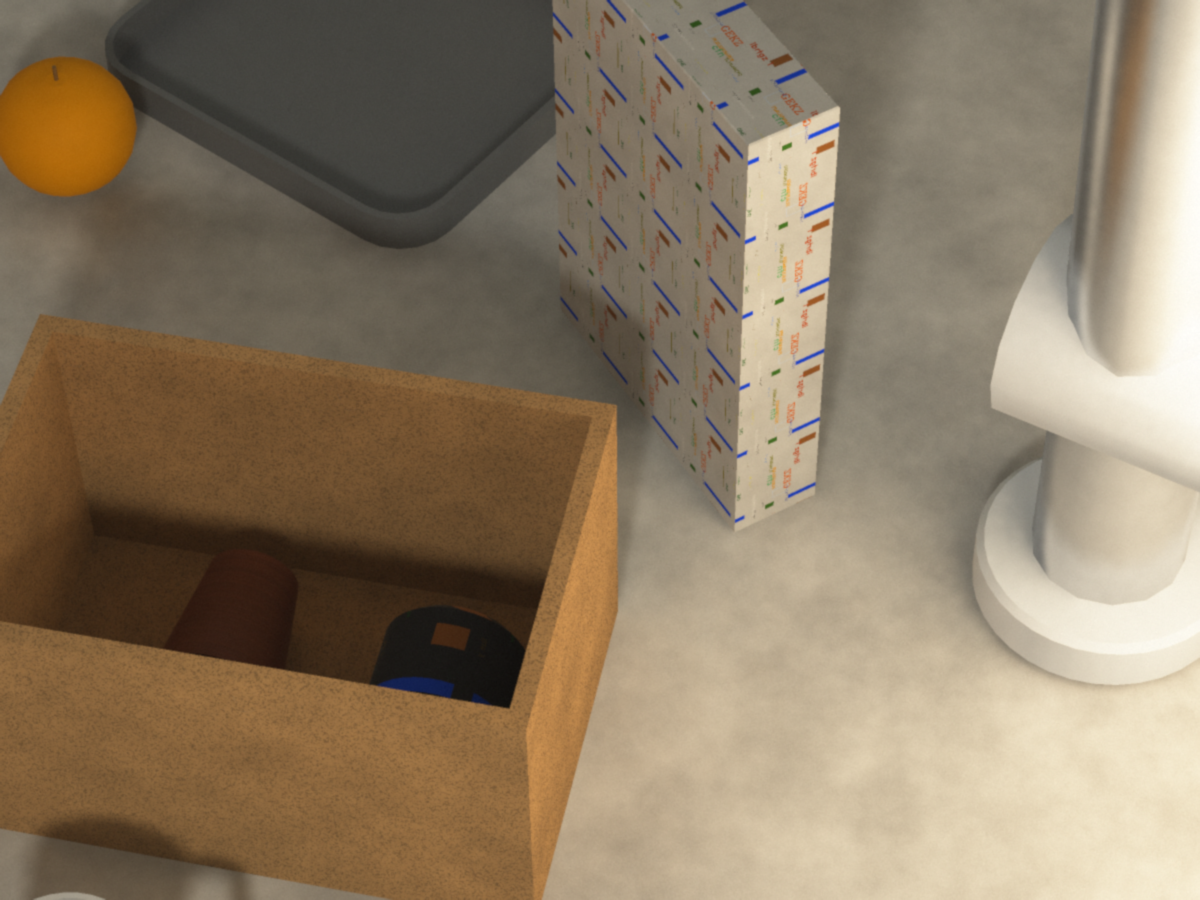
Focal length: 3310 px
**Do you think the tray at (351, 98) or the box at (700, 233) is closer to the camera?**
The box

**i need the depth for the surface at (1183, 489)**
1.67 m

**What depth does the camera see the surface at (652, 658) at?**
1.75 m

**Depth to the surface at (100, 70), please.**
1.94 m

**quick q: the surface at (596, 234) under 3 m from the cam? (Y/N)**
Y

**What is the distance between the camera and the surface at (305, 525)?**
1.76 m

